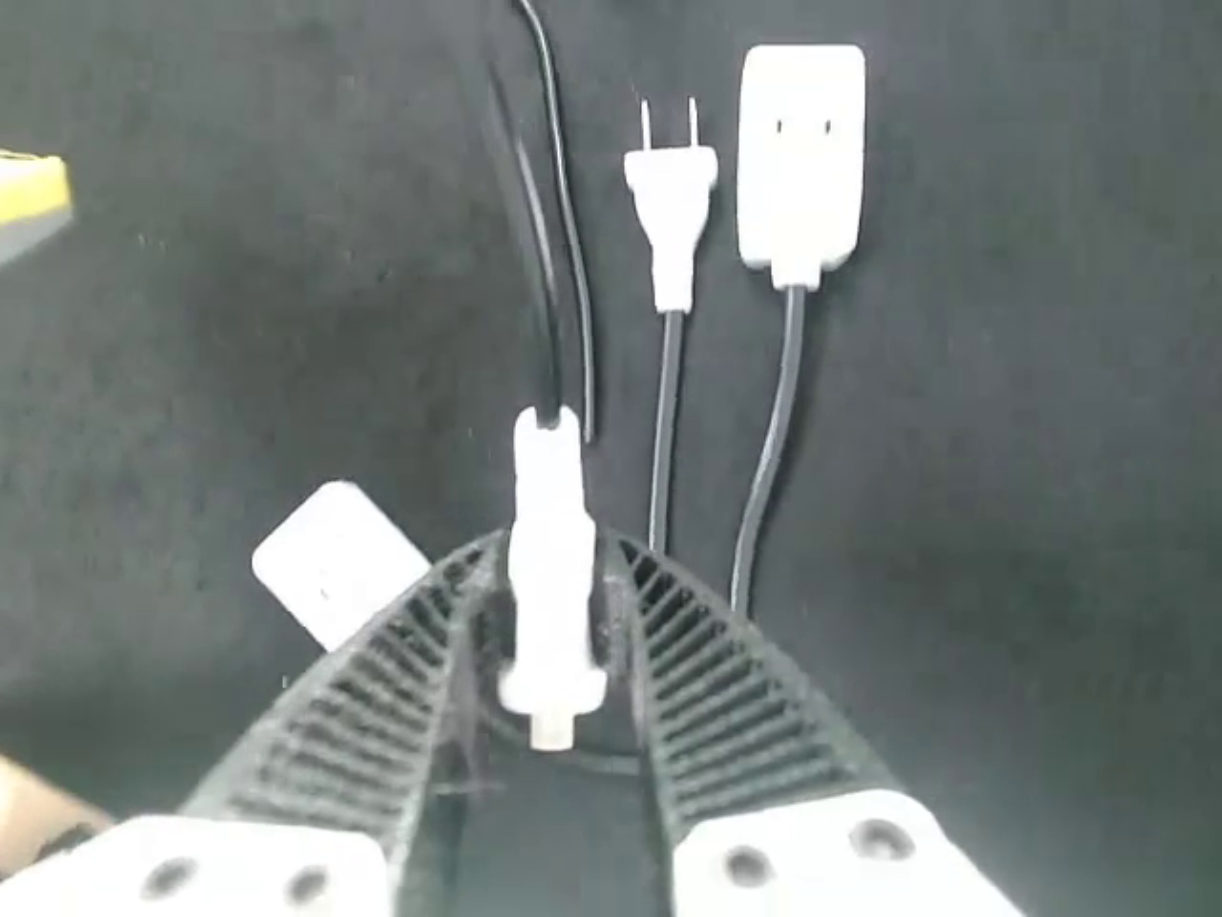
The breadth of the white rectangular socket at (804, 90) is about 3.1 centimeters.
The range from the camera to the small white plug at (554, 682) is 12.3 centimeters.
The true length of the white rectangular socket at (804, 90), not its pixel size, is 5.9 centimeters.
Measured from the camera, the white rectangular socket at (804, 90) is 21.6 centimeters away.
